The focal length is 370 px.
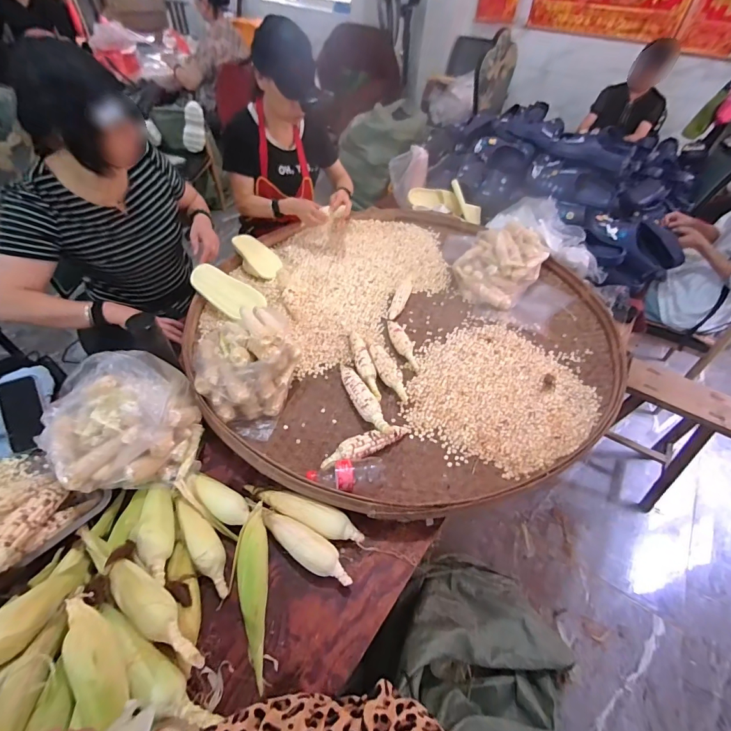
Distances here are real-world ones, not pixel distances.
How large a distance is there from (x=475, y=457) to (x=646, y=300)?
141.2 centimetres

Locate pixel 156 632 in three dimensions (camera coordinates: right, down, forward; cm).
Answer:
(-31.3, 40.2, 55.9)

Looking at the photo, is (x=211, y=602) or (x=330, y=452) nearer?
(x=211, y=602)

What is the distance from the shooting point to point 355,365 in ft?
3.245

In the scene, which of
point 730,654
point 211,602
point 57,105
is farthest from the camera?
point 730,654

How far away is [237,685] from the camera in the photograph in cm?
59.3

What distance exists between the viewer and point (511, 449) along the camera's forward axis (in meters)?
0.879

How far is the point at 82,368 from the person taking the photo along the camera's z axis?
0.767 meters

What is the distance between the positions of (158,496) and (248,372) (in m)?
0.293

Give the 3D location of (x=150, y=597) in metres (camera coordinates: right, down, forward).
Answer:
(-0.337, 0.364, 0.583)

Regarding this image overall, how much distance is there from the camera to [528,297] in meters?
1.317

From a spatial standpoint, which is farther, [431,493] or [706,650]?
[706,650]

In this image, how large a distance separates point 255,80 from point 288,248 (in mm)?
495

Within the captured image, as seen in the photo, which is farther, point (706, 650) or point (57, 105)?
point (706, 650)

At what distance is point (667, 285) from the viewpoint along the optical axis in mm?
1617

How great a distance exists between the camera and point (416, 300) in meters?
1.227

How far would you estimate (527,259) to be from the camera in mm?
1239

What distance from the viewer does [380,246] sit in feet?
4.681

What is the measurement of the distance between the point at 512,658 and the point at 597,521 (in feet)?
2.523

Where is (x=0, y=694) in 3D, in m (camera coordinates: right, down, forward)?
(-0.468, 0.422, 0.478)

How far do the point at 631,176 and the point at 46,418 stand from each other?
2.360m

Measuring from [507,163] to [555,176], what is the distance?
0.288 m

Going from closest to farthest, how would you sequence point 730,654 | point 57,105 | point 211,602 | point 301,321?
point 211,602
point 57,105
point 301,321
point 730,654
